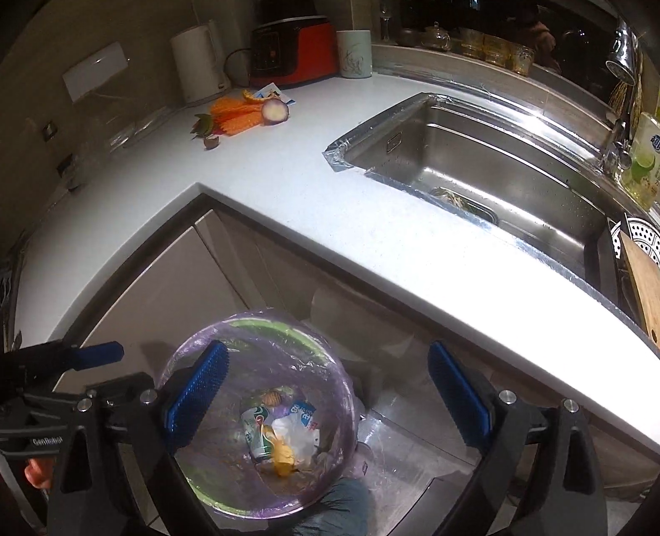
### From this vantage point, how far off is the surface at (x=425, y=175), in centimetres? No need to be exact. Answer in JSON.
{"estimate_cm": 55}

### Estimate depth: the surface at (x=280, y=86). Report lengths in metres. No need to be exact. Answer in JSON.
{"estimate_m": 0.51}

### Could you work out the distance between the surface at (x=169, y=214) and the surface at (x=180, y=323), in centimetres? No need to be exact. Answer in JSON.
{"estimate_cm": 18}

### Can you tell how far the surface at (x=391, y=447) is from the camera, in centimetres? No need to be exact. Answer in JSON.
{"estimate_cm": 76}

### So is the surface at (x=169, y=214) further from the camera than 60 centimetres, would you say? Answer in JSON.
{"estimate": false}

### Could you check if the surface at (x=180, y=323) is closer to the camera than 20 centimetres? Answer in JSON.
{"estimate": false}

